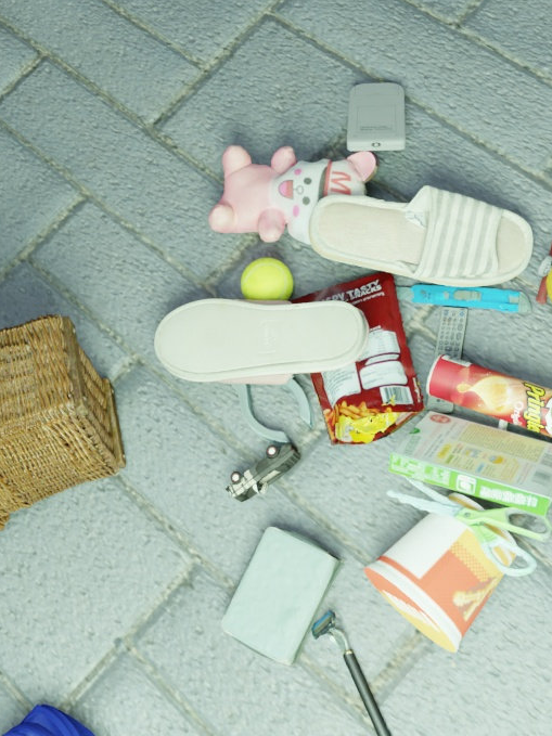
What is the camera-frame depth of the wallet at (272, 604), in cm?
109.1
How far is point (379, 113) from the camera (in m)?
1.293
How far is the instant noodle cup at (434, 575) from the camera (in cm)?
103.9
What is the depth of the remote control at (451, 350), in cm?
118.0
